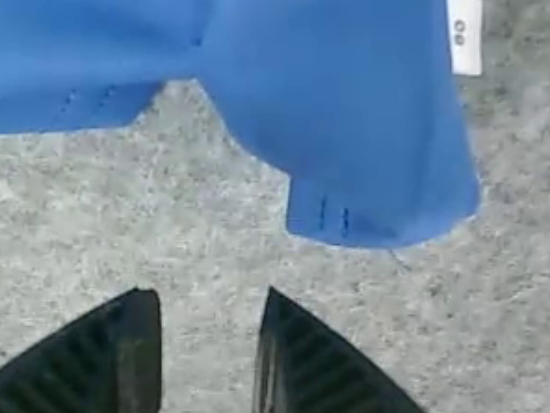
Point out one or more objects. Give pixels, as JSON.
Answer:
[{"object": "small white tag", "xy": [461, 32]}]

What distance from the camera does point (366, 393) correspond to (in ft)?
0.359

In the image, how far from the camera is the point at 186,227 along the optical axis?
0.205 metres

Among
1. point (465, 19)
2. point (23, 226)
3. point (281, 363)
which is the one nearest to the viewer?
point (281, 363)

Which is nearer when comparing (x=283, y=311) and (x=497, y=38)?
(x=283, y=311)

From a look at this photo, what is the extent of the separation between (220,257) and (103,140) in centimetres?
4.3

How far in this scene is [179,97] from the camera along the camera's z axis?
0.185 meters

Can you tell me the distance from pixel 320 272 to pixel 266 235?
0.058ft

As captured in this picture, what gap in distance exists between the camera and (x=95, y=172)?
196mm

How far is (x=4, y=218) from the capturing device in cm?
20.4

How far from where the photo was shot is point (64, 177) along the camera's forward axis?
7.77 inches

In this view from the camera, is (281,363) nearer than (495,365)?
Yes

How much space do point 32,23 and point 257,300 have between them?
9.3cm

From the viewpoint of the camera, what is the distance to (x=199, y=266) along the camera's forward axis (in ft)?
0.695

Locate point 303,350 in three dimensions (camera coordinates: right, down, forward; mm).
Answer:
(4, 20, 119)

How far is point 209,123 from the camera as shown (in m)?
0.189

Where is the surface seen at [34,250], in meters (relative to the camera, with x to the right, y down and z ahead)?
(-0.061, 0.011, 0.210)
